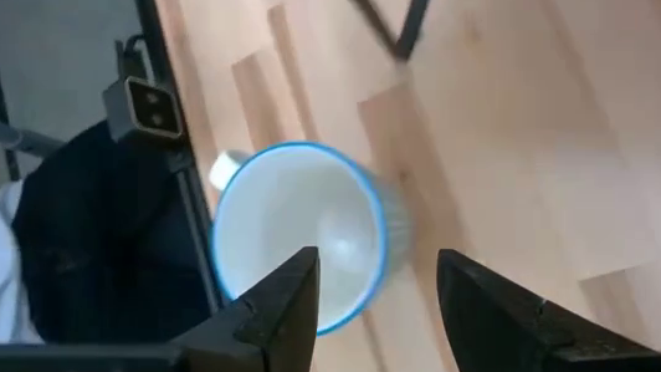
What depth would a depth sensor at the camera report for the spot at pixel [314, 74]? [inches] Tell me briefly.
=> Somewhere near 11 inches.
Along the viewing direction, how far away is the spot at pixel [354, 6]? [inches] Tell me briefly.
=> I'd say 11 inches.
Ranking the spot at pixel [651, 172] and the spot at pixel [392, 96] by distance from the camera, which comes out farther? Tell me briefly.
=> The more distant is the spot at pixel [392, 96].
Which has the larger distance to the camera, the spot at pixel [615, 168] or the spot at pixel [174, 97]? Tell me briefly.
=> The spot at pixel [174, 97] is the more distant one.
